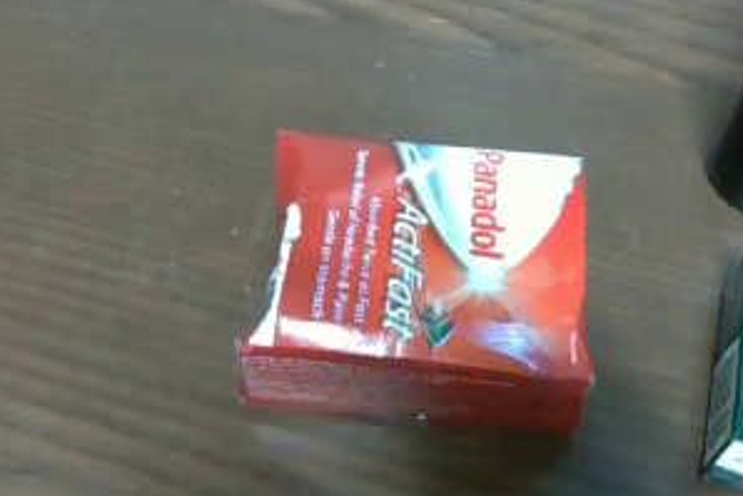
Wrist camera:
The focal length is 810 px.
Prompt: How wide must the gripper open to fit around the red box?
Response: The breadth of the red box is about 0.075 m.

